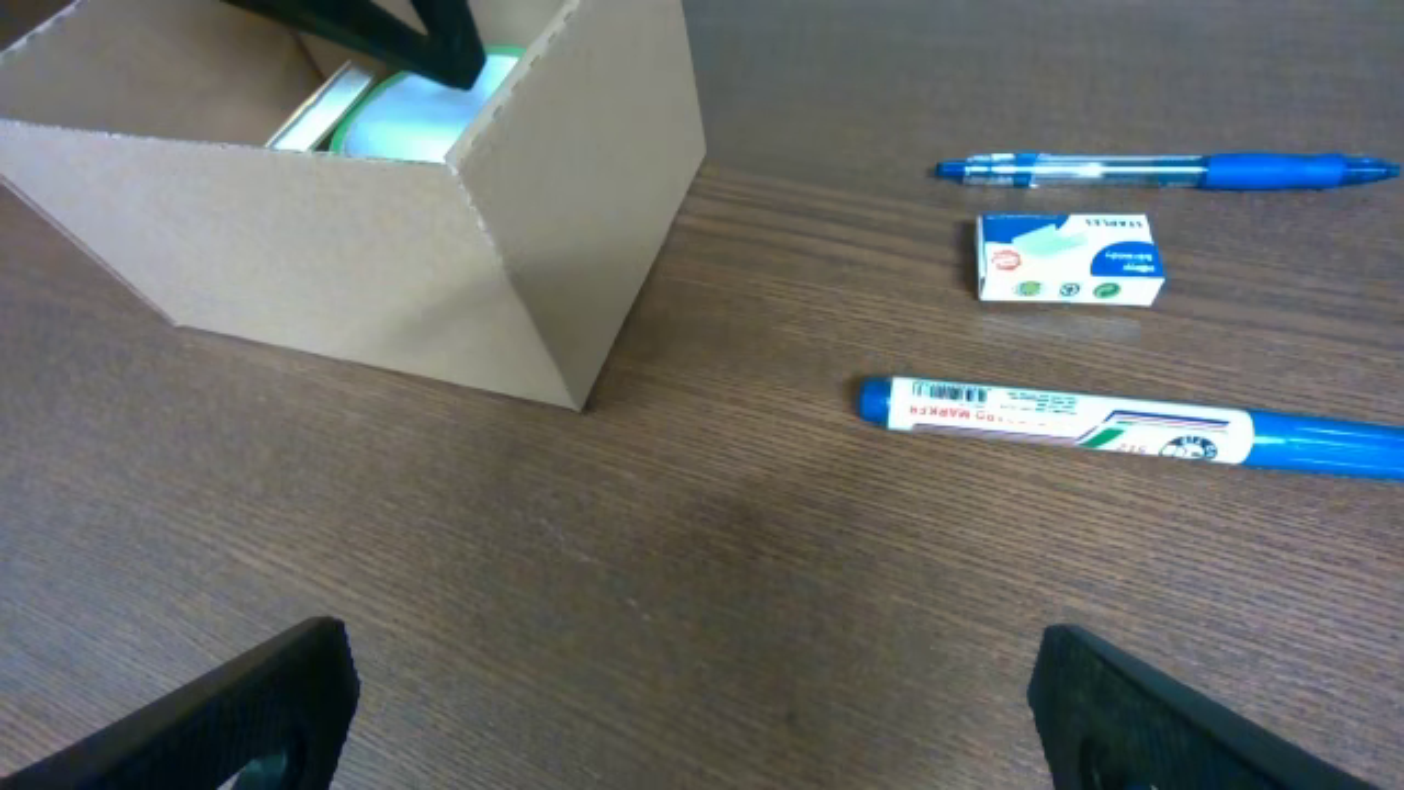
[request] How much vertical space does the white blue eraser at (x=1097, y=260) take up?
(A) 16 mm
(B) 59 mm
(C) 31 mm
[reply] (A)
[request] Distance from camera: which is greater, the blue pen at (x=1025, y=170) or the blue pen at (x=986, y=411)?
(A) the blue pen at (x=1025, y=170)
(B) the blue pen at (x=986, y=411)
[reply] (A)
